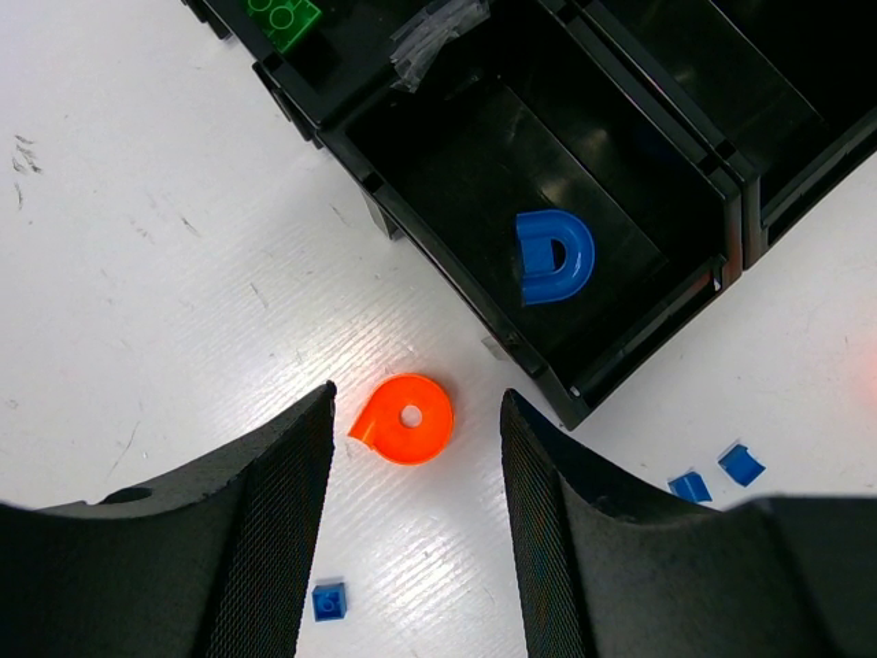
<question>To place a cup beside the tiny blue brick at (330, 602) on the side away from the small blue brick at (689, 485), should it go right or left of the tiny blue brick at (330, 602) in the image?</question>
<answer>Left.</answer>
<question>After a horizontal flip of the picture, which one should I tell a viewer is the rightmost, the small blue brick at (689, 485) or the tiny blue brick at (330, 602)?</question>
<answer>The tiny blue brick.</answer>
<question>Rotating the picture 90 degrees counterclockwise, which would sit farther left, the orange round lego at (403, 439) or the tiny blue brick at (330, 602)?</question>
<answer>The orange round lego.</answer>
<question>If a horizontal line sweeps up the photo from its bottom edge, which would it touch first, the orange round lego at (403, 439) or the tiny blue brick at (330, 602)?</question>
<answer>The tiny blue brick.</answer>
